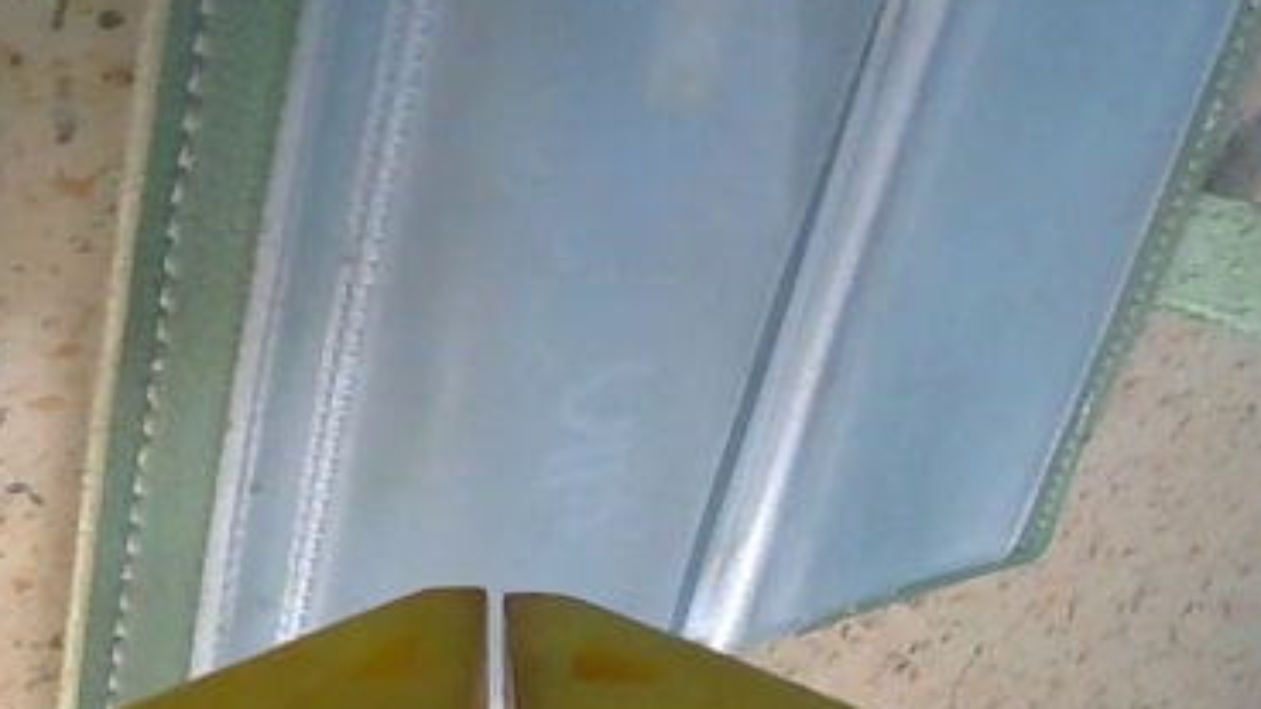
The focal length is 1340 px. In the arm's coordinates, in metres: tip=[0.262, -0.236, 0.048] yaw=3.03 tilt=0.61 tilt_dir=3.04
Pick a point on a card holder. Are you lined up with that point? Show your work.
Card holder: at (580, 313)
Where the gripper would land if it went straight down: (309, 451)
Offset right in the image: about 0.029 m
Offset up in the image: about 0.004 m
Image right, in the arm's axes = (cos(yaw), sin(yaw)) = (cos(3.03), sin(3.03)) = (-0.994, 0.111)
Image up, in the arm's axes = (-sin(yaw), cos(yaw)) = (-0.111, -0.994)
Move = offset right * image right + offset up * image up = 0.029 * (-0.994, 0.111) + 0.004 * (-0.111, -0.994) = (-0.029, -0.001) m
Goal = tip + move = (0.262, -0.236) + (-0.029, -0.001) = (0.233, -0.237) m
Length of the move = sqrt((-0.029)^2 + (-0.001)^2) = 0.029 m
Lined up (within 0.02 m)? 0.029 >= 0.02, so no
